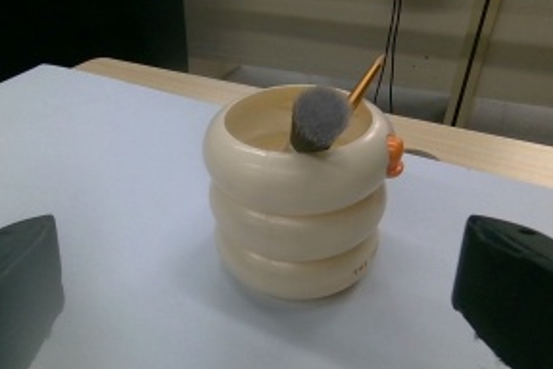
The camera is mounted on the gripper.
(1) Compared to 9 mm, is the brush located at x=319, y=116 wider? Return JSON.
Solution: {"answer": true}
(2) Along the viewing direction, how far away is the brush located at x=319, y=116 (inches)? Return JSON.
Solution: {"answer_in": 6.8}
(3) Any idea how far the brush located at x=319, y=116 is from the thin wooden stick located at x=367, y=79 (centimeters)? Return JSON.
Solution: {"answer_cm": 7.4}
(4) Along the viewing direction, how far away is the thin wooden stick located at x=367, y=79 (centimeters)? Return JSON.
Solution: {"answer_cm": 22.6}
